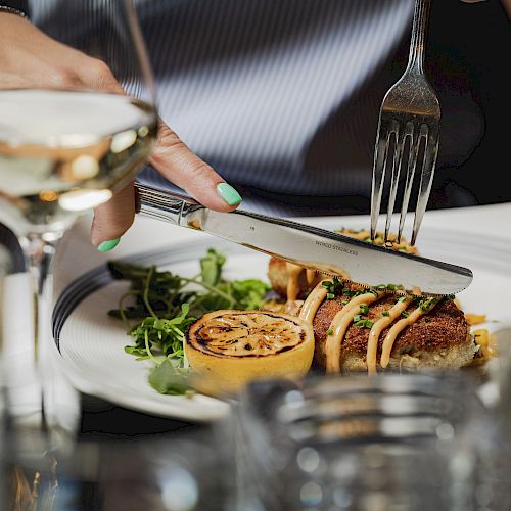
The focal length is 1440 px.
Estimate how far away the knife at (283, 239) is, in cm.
71.3
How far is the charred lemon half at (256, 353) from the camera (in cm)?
67.8
